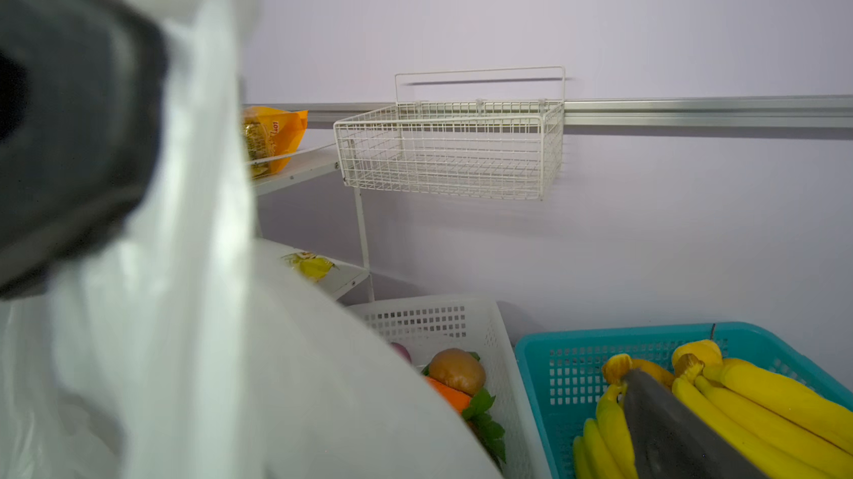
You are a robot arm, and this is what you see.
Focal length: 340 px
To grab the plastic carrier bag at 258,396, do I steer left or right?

Left

